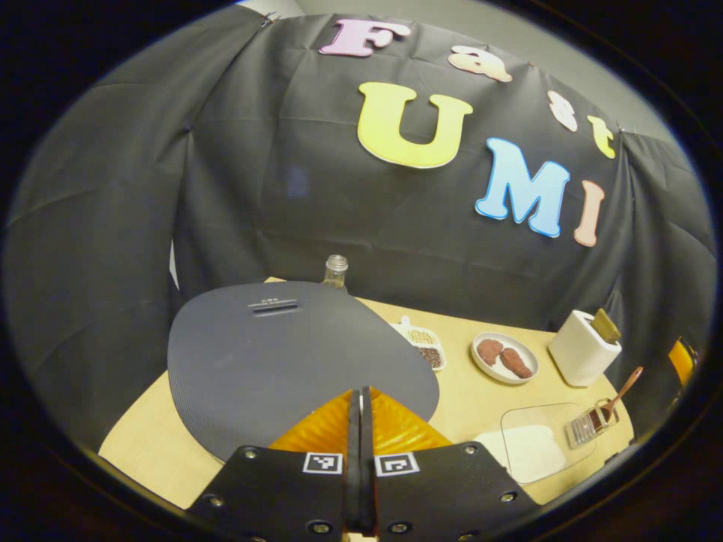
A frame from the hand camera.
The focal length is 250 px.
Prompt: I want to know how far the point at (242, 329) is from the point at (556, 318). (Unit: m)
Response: 1.217

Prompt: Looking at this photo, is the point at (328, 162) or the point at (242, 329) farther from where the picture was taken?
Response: point at (328, 162)

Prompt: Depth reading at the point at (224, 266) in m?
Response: 0.718

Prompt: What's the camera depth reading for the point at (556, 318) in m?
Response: 0.830

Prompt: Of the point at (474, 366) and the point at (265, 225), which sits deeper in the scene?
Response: point at (265, 225)

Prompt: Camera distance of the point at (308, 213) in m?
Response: 0.699

